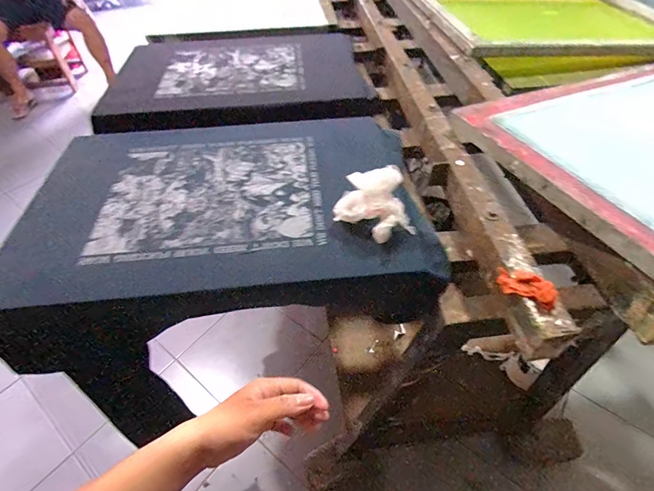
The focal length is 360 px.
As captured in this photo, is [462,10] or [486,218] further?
[462,10]

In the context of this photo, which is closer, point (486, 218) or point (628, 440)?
point (486, 218)

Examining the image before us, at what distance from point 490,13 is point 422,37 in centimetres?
19.5

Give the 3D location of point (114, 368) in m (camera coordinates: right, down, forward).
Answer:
(-0.382, 0.221, 0.641)

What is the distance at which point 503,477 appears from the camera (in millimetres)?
1009

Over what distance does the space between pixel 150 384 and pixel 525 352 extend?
0.668 m

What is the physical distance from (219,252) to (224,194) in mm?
124

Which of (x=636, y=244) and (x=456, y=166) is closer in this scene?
(x=636, y=244)

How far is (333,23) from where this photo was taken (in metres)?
1.101

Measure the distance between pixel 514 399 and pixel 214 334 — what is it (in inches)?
41.12

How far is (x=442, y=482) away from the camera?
1027 mm

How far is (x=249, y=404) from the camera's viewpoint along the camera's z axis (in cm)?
30.1

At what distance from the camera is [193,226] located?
0.531m

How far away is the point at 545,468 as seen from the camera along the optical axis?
1015 millimetres

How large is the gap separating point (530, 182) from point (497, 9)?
733 mm

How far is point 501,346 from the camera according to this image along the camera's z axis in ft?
3.408

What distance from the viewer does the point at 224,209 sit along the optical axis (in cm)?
55.4

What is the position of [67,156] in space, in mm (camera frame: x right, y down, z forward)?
(-467, -161, 643)

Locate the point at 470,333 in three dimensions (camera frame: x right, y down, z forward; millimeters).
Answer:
(428, 262, 1067)

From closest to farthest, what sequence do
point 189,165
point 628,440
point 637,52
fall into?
1. point 189,165
2. point 637,52
3. point 628,440

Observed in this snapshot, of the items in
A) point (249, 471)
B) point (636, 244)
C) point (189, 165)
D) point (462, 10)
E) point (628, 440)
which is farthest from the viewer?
point (628, 440)

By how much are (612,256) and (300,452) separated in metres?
1.000

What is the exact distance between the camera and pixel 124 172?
0.619 m
